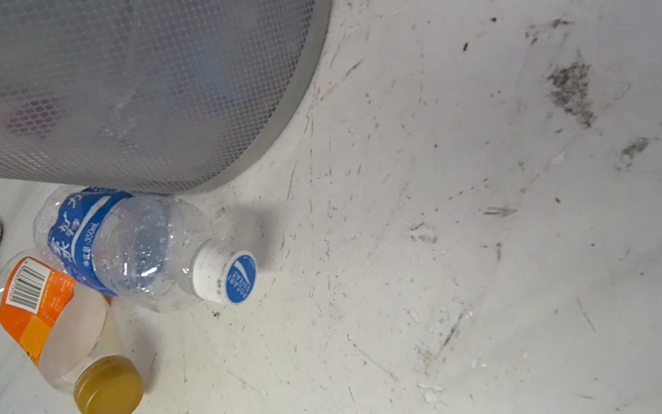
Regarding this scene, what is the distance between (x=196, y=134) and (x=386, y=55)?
0.350 feet

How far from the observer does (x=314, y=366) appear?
256mm

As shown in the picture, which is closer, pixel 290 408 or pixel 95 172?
pixel 95 172

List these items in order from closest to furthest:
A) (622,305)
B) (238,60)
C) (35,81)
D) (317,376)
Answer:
(35,81) → (622,305) → (238,60) → (317,376)

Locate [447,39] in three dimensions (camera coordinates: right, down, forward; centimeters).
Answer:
(5.5, -7.6, 24.3)

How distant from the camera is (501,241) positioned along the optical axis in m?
0.22

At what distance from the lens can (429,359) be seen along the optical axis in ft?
0.75

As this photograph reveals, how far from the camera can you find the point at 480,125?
0.23m

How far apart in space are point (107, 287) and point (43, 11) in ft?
0.54

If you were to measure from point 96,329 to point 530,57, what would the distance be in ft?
1.06

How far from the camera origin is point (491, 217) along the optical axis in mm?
223

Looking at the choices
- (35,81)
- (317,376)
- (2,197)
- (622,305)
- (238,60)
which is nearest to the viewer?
(35,81)

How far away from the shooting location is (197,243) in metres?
0.25

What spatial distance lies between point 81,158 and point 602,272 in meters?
0.23

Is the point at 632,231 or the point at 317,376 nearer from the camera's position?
the point at 632,231

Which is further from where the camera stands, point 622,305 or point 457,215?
point 457,215

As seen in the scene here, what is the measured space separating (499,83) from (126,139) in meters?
0.17

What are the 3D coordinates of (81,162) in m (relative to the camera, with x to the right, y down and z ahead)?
(-0.120, -0.020, 0.216)

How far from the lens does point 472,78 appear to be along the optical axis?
0.23 meters

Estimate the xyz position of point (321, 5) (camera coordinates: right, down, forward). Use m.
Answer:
(-0.007, -0.104, 0.270)

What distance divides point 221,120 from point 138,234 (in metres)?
0.08

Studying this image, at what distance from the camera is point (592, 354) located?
0.20 meters

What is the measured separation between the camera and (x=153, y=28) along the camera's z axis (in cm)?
18.4
